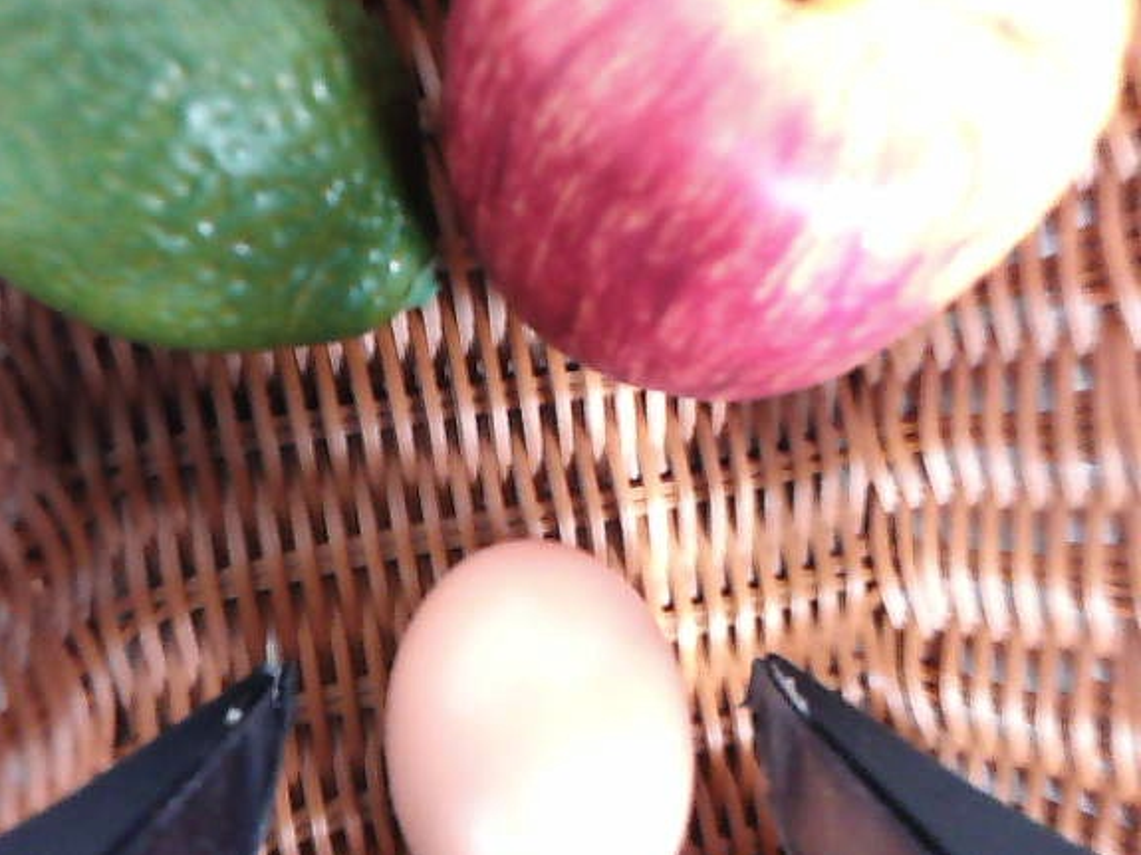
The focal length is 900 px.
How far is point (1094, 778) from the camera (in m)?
0.133
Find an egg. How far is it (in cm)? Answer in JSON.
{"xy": [538, 709], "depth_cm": 11.4}
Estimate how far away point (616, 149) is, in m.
0.081
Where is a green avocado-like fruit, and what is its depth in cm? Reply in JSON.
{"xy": [185, 167], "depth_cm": 9.2}
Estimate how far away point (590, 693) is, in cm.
11.5
